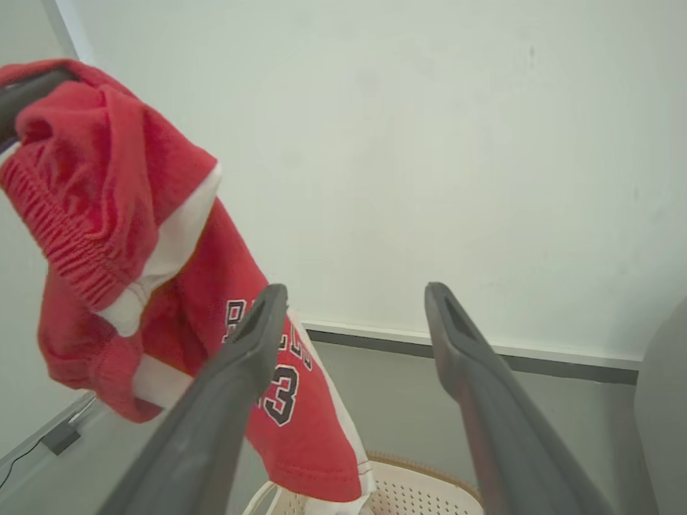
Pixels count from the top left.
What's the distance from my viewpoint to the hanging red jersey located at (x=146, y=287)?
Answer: Approximately 0.142 metres.
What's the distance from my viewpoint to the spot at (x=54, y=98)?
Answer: Approximately 0.128 metres.
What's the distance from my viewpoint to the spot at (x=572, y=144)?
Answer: Approximately 0.483 metres.
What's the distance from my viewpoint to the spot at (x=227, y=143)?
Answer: Approximately 0.750 metres.
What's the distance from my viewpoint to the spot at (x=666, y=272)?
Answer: Approximately 0.491 metres.
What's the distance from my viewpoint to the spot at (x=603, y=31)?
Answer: Approximately 0.415 metres.
